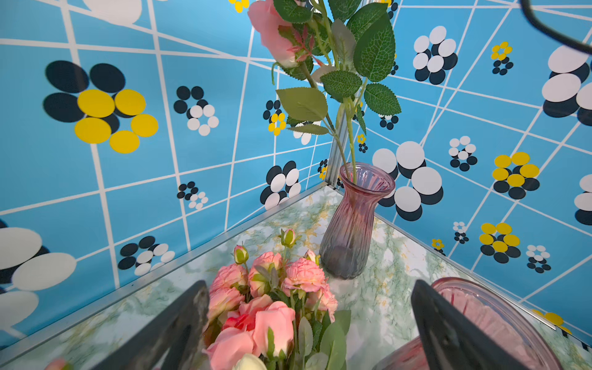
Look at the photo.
(1) Assuming camera axes x right, y down, z forward, what's the position vector of the pink bloom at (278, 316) with respect to the gripper fingertips, in cm?
Solution: (-3.6, 12.5, 17.6)
(2) Describe the ribbed pink vase's position with the gripper's fingertips as the reference point: three values x, y, z in cm, camera axes x right, y down, z forward.
Solution: (8.2, 5.8, 30.2)
